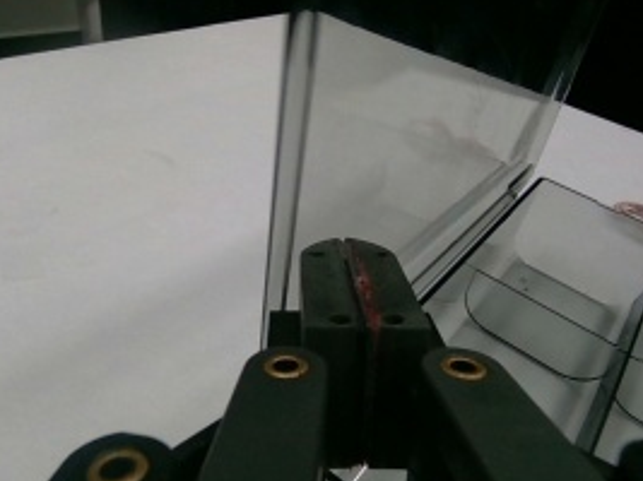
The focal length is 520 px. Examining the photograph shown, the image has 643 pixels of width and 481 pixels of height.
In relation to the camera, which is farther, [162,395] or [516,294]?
[516,294]

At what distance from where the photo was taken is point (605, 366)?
21.2 cm

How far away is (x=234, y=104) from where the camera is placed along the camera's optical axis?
0.349 m

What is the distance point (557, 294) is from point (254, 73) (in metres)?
0.268

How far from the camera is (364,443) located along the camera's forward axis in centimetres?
8.1

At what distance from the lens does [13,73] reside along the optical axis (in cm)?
33.1

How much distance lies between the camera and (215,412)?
16.5 centimetres

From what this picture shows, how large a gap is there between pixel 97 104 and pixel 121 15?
4.613 feet

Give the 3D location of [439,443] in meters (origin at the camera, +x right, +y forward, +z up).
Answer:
(0.015, 0.067, -0.026)

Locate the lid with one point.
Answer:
[408, 147]

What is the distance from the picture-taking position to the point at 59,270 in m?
0.201

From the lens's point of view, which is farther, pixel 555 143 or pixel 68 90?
pixel 555 143

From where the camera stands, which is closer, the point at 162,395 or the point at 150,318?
the point at 162,395

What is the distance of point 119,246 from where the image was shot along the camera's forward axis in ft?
0.717

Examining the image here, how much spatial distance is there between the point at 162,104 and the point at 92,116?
1.78 inches

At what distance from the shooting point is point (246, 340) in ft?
0.627

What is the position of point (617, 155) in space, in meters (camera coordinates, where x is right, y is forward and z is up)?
(0.215, 0.394, 0.062)

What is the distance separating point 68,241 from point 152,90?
0.165 metres
